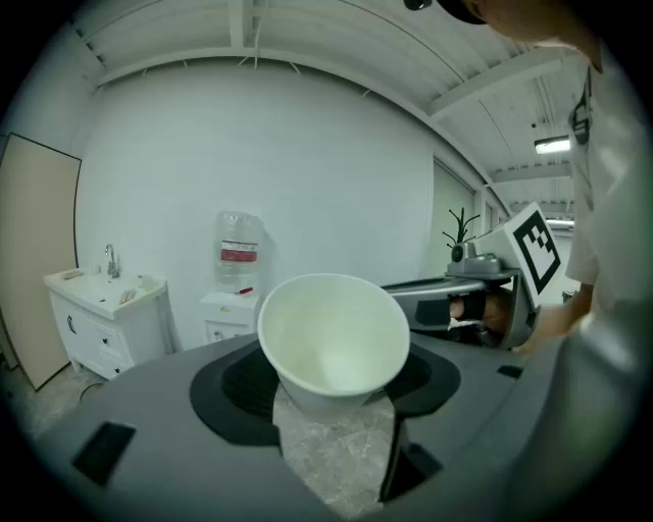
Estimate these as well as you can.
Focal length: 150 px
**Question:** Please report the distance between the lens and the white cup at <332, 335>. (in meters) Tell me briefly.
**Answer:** The white cup at <332, 335> appears at a camera distance of 0.088 m.

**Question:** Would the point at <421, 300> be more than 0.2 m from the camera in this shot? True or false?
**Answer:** false

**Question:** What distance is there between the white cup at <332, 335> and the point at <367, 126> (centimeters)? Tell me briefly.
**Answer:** The distance separating the white cup at <332, 335> and the point at <367, 126> is roughly 163.7 cm.

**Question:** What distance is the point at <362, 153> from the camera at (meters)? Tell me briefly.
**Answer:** From where the picture was taken, the point at <362, 153> is about 1.120 m away.

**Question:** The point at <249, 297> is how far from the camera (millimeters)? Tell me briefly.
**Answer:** The estimated depth of the point at <249, 297> from the camera is 815 mm.

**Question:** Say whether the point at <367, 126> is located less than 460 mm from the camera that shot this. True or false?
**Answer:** false

